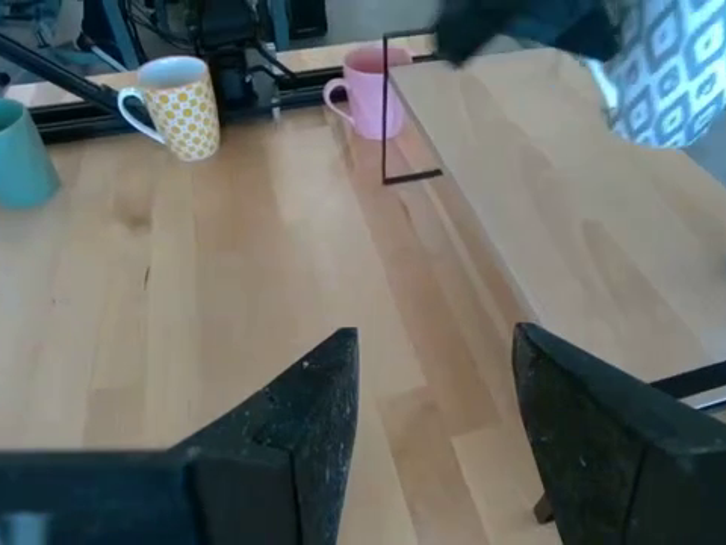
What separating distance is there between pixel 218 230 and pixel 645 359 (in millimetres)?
446

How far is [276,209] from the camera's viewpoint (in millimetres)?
583

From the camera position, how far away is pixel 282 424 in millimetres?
66

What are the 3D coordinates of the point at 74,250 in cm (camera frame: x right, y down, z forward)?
(-31.3, -2.4, 54.8)

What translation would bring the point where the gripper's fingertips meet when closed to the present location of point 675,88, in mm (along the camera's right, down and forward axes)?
(156, -119, 151)

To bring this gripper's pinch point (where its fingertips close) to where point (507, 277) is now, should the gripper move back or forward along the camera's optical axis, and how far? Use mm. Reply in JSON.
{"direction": "forward", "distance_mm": 205}

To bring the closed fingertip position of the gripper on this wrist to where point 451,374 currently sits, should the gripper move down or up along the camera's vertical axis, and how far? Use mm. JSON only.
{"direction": "down", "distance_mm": 71}

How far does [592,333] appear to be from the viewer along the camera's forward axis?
0.908ft

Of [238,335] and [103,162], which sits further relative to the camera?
[103,162]

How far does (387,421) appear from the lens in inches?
15.85

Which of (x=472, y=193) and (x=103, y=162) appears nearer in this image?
(x=472, y=193)

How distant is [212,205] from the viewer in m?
0.593

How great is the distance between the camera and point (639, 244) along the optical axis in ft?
1.064

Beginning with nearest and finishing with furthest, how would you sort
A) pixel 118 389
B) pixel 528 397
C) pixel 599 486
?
pixel 599 486 → pixel 528 397 → pixel 118 389

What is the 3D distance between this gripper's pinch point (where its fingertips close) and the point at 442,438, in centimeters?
30.8

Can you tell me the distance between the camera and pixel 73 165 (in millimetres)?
655

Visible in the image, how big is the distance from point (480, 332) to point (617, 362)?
195 millimetres

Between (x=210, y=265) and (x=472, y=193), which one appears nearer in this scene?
(x=472, y=193)

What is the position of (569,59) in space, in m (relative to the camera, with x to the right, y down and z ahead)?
(0.217, -0.223, 0.505)

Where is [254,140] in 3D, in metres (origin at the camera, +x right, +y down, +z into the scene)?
(-0.148, -0.182, 0.683)

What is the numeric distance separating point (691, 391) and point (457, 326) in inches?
9.01

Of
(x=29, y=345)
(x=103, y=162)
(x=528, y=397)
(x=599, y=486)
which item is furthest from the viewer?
(x=103, y=162)

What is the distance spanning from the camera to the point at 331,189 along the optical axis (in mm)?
604

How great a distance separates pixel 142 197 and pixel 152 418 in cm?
30.1

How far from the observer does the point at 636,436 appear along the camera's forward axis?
0.193 ft

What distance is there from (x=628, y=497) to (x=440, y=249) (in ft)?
1.564

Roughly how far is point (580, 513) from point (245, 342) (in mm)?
409
